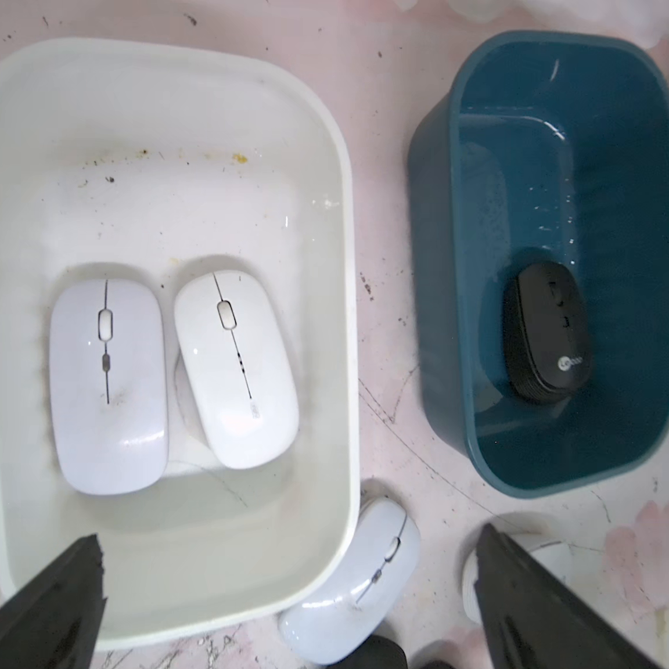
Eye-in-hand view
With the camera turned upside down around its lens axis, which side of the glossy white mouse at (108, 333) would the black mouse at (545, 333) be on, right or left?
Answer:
Left
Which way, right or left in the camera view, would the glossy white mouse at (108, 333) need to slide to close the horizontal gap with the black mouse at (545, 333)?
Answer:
Right
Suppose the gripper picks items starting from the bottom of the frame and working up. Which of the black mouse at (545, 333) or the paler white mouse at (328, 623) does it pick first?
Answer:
The paler white mouse
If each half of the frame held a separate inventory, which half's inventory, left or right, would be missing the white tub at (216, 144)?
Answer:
Right
